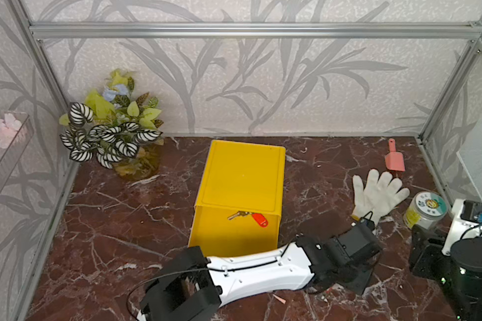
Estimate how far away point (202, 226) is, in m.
0.835
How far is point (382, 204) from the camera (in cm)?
105.4
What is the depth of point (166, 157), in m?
1.176
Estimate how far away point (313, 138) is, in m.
1.226
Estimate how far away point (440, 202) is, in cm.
95.9
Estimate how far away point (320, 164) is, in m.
1.158
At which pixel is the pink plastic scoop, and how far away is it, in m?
(395, 162), 1.132 m
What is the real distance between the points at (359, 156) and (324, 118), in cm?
17.2
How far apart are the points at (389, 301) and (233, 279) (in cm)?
55.4
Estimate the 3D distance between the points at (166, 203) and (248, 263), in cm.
56.2
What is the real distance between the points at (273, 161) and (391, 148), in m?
0.530
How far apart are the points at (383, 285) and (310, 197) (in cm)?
30.5
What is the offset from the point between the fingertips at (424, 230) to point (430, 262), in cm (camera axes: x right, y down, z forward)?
-3.7, 3.5, -9.0
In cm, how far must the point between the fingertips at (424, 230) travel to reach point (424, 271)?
10.6
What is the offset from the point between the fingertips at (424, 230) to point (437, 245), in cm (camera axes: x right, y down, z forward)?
-3.2, 0.6, -10.1
